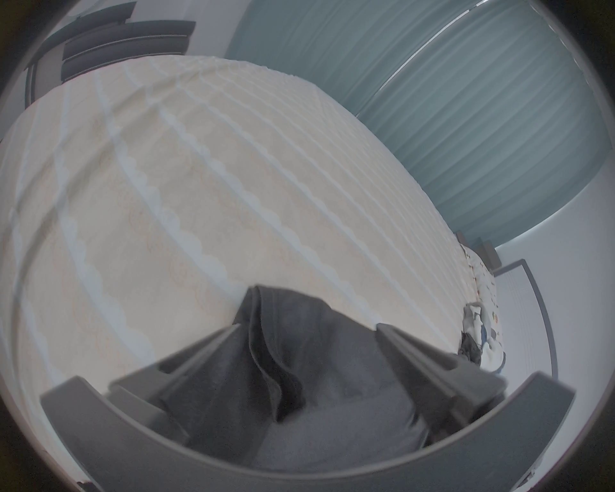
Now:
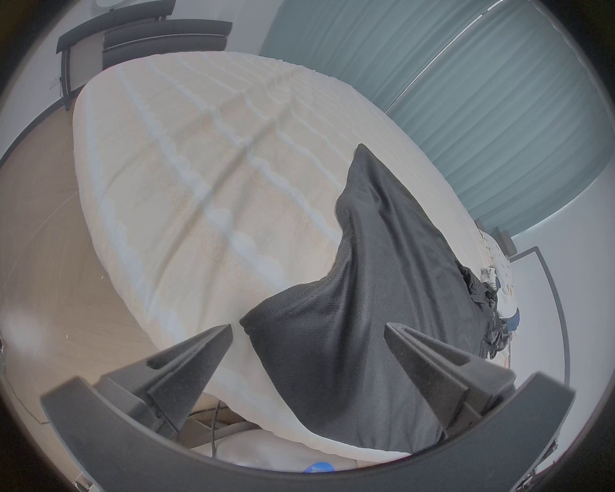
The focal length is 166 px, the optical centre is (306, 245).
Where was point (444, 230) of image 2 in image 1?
[419, 295]
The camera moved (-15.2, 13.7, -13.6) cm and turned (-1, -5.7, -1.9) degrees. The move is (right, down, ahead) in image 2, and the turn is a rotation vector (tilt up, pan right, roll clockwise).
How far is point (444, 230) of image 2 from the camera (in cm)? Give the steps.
Same point in image 1: (419, 295)
Lens distortion: too large to triangulate
Depth by eye ≈ 37.8 cm
